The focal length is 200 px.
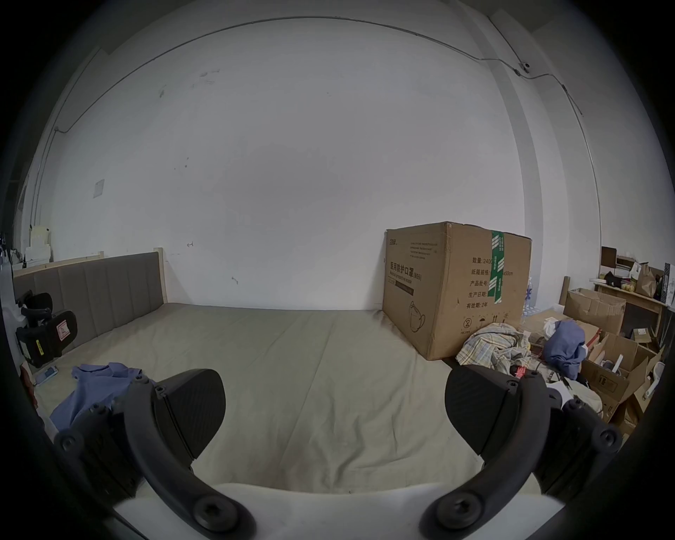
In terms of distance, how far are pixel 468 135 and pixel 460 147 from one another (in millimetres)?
183

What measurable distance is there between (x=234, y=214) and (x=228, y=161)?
35.6 centimetres

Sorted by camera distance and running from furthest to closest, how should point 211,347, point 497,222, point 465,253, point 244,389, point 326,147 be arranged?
point 497,222 > point 326,147 > point 211,347 > point 465,253 > point 244,389

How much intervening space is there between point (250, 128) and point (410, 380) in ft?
5.107

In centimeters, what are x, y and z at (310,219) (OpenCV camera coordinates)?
(-15.9, -29.6, 113.2)

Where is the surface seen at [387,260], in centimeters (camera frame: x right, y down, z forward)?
(29.8, -6.2, 117.5)

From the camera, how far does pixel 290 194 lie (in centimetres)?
109.9

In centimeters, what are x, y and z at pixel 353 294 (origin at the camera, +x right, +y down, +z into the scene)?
(10.0, 14.8, 122.0)

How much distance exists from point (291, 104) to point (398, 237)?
1114 millimetres

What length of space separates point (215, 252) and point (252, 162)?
60.2 cm

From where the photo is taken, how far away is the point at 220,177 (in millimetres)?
1034

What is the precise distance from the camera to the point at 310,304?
1.201 m

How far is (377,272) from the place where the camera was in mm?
1215

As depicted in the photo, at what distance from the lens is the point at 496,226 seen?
4.070 feet

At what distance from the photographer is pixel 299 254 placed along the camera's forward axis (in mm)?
1154

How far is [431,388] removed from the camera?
48.2 cm

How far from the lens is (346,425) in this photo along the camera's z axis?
0.369 meters

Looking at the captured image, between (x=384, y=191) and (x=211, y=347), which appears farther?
(x=384, y=191)

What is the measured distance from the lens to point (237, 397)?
42.0 cm

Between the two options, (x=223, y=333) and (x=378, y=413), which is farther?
(x=223, y=333)

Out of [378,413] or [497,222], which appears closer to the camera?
[378,413]

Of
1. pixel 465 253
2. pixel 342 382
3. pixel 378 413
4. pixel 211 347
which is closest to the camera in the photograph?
pixel 378 413

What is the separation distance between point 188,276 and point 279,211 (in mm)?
761
